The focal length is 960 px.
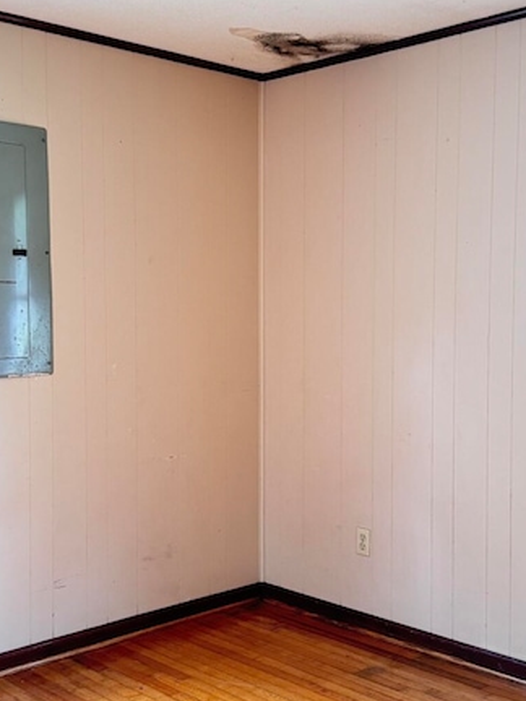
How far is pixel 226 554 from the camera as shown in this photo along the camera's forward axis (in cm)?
479

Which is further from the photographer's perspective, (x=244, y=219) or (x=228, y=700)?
(x=244, y=219)

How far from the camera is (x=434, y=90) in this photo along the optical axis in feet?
13.3

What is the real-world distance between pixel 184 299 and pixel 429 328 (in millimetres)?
1174

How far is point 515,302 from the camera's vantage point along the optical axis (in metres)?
3.79

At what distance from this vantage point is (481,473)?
3927 millimetres

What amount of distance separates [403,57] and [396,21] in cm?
28

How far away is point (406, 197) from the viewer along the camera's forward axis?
165 inches

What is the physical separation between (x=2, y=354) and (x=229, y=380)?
1.27m

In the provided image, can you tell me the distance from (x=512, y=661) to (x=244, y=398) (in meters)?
1.80

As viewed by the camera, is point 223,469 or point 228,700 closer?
point 228,700

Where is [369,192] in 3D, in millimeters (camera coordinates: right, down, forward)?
(480, -713, 4351)

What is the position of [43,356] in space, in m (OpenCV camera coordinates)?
(-0.91, 0.02, 3.99)

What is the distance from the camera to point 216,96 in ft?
15.3

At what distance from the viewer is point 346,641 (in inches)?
169

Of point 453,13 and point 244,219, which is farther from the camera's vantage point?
point 244,219

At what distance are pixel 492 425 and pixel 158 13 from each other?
2.12 meters

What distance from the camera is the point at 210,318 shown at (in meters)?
4.67

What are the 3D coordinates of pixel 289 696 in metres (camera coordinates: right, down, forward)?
(0.10, 1.33, 3.68)

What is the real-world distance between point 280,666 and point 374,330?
4.97 feet

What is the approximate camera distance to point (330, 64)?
4.50m
